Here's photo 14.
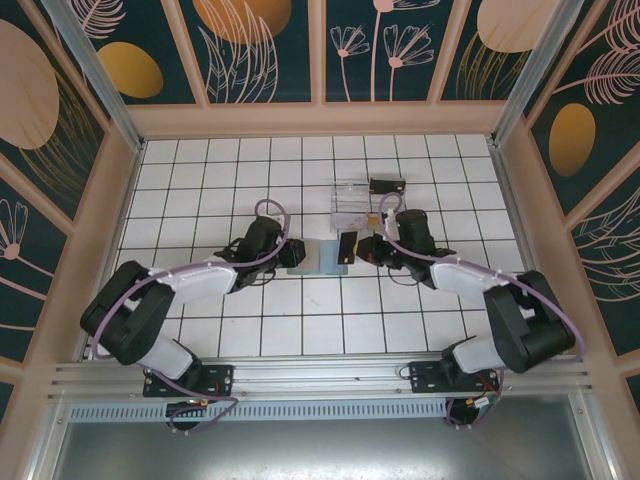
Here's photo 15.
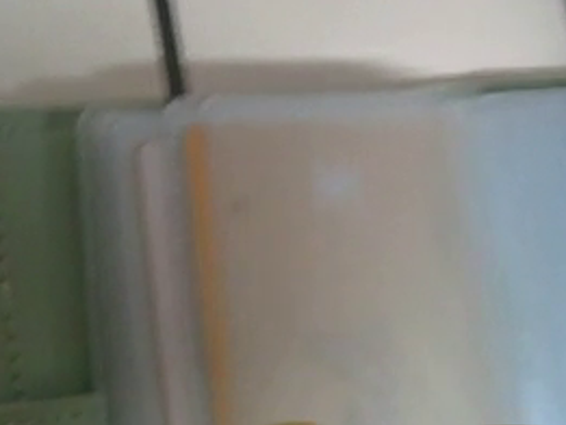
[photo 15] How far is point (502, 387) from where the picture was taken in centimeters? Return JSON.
{"value_cm": 16.6}

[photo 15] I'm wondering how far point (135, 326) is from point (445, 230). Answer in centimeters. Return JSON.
{"value_cm": 6.5}

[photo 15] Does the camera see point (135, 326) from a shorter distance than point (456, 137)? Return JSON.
{"value": true}

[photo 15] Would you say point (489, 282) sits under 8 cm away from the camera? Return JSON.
{"value": false}

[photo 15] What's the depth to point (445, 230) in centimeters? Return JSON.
{"value_cm": 16.8}

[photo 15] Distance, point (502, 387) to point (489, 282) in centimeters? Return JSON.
{"value_cm": 2.1}

